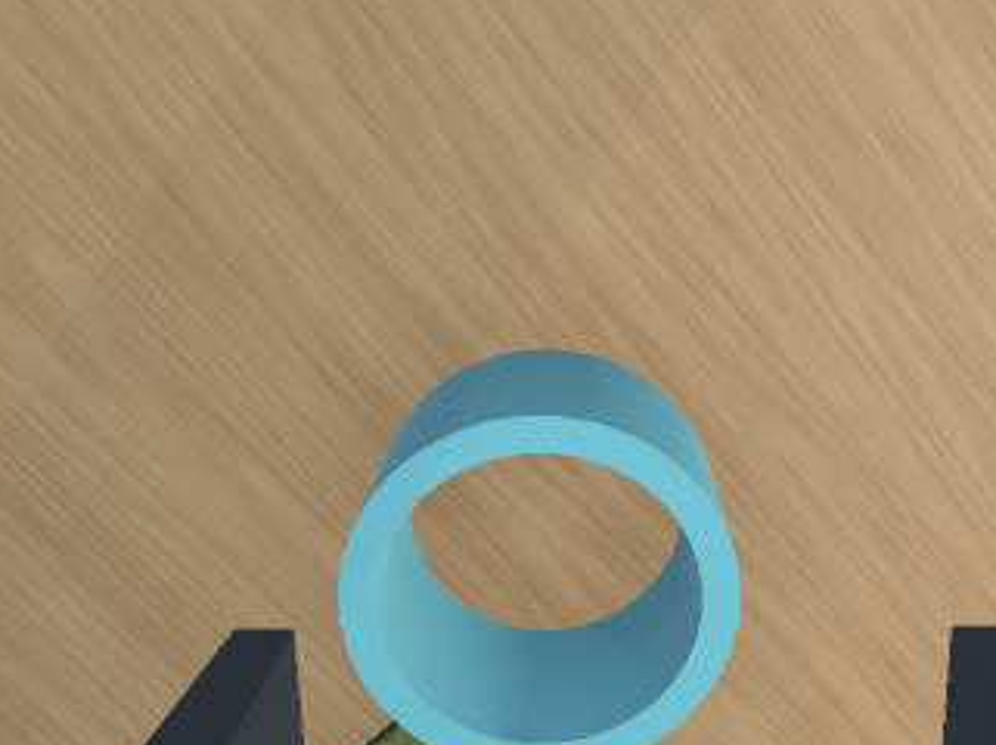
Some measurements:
how far ahead of the gripper tips is the roll of tape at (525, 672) along its axis
Answer:
Around 5.2 in
What about the point at (79, 389), within 20 in of the jaw tips? Answer yes or no.
Answer:
Yes
Would lining up on the roll of tape mean heading right? Answer yes or no.
Answer:
No
What is the distance that the fingertips are from the point at (612, 370)?
Answer:
Around 5.7 in
